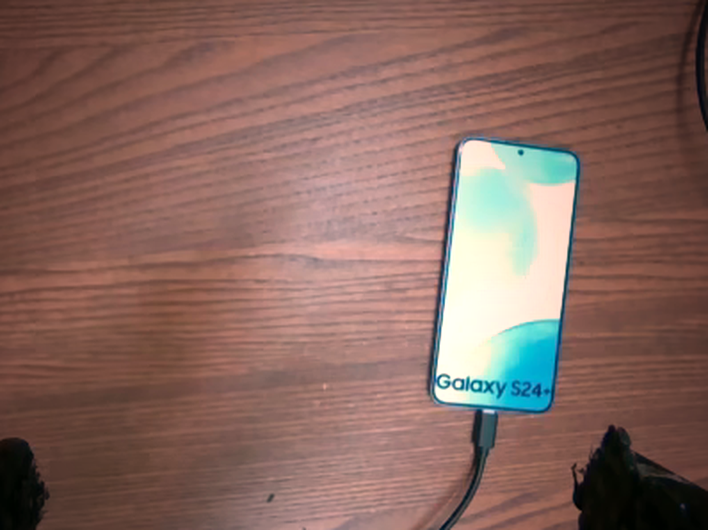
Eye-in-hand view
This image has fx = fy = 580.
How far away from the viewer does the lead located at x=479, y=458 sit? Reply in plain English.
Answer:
The camera is separated from the lead located at x=479, y=458 by 34.3 cm.
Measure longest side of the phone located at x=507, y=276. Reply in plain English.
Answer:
In real life, the phone located at x=507, y=276 is about 15.6 cm long.
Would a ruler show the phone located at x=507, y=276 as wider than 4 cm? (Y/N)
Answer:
Y
